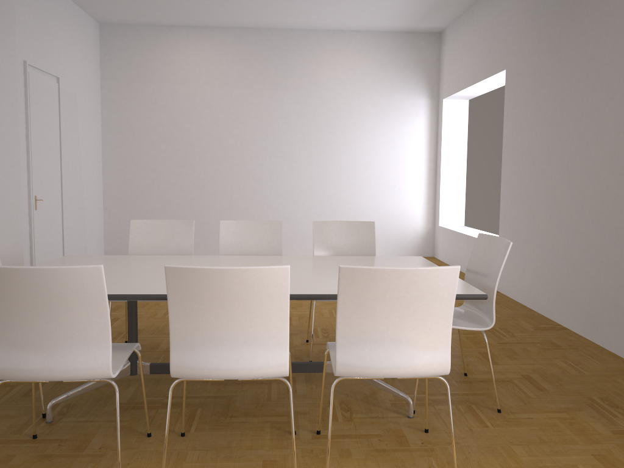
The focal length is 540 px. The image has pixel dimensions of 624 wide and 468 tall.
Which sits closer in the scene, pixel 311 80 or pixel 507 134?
pixel 507 134

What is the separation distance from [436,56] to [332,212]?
9.53ft

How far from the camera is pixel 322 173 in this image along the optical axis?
333 inches

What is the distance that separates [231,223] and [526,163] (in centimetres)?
311

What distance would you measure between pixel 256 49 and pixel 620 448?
282 inches

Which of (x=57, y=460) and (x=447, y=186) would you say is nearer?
(x=57, y=460)

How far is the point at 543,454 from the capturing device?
2492 millimetres

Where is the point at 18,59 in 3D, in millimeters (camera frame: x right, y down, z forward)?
(-3054, -1699, 5623)

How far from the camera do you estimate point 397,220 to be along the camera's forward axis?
8.57 m

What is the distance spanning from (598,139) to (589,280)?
3.64ft

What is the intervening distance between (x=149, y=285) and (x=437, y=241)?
6422 millimetres

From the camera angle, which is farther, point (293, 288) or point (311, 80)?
point (311, 80)

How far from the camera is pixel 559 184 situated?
4757mm

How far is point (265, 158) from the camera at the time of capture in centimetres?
838

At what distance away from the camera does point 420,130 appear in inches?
333

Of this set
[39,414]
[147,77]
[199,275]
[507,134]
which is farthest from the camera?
[147,77]

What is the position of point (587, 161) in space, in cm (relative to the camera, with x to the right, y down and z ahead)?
(220, -49, 431)

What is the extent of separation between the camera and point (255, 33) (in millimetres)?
8210

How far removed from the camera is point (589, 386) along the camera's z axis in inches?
131

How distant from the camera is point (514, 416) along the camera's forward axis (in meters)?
2.88

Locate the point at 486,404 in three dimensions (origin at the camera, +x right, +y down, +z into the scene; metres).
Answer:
(0.98, 1.02, 3.04)

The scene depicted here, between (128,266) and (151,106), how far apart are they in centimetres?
559

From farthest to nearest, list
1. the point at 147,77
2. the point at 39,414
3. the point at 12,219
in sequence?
1. the point at 147,77
2. the point at 12,219
3. the point at 39,414
